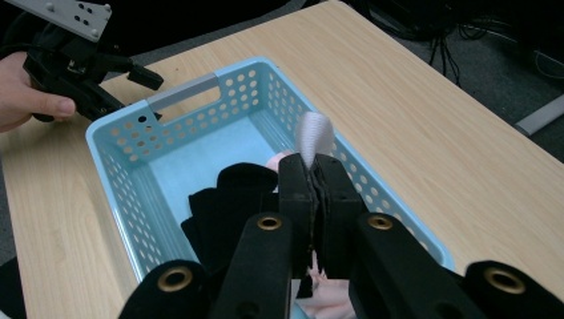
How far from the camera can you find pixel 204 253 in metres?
0.282

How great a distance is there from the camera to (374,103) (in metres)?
0.421

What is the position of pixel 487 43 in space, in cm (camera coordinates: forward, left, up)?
(151.7, -109.0, 61.5)

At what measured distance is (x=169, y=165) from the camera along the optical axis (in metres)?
0.354

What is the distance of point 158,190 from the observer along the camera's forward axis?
1.104 feet

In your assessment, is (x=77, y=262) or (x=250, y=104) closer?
(x=77, y=262)

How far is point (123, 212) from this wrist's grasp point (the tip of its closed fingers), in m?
0.196

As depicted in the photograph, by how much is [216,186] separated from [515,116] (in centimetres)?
144.3

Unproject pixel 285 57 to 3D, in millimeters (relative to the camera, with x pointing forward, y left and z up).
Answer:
(473, -6, 166)

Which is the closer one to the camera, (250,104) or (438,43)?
(250,104)

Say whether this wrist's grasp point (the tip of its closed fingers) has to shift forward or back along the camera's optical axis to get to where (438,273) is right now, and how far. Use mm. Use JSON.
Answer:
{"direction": "back", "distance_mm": 58}

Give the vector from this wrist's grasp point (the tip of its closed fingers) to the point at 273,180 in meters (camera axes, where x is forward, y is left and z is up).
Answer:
(0.213, 0.018, -0.017)

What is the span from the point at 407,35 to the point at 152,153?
158.6 cm

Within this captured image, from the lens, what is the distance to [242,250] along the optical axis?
2.44 inches

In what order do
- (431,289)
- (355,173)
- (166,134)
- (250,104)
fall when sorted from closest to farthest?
(431,289) < (355,173) < (166,134) < (250,104)

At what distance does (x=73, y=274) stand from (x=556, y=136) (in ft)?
5.423

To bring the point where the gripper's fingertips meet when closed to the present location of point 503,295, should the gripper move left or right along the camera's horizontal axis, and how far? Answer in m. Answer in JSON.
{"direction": "right", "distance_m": 0.032}

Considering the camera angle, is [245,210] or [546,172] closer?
[245,210]

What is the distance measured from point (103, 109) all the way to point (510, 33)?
6.466 feet

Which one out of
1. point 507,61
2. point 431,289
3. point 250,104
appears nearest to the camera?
point 431,289

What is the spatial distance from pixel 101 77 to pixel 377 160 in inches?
14.42

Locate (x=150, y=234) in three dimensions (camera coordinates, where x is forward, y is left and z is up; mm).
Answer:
(287, 130, -75)

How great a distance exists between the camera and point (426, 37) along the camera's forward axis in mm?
1502

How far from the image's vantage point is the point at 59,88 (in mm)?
295

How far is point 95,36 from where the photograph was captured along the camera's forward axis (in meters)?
0.287

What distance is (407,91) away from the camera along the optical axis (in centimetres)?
43.5

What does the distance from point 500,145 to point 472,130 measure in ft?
0.125
